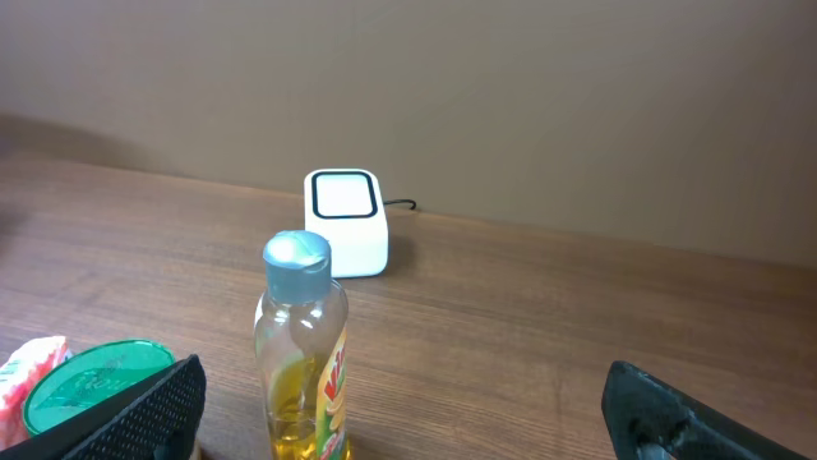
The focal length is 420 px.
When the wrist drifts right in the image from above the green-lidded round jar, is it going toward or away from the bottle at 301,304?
toward
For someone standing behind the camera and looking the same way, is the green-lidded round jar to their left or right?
left
